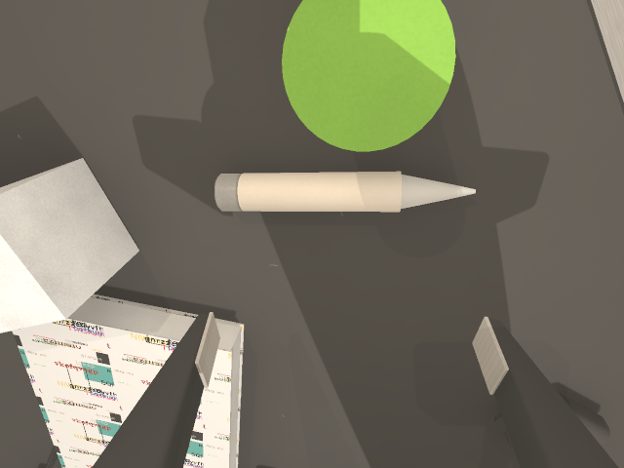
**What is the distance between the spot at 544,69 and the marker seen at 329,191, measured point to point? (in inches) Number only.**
3.7

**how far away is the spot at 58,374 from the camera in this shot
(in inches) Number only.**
9.4

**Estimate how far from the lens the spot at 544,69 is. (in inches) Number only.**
5.6

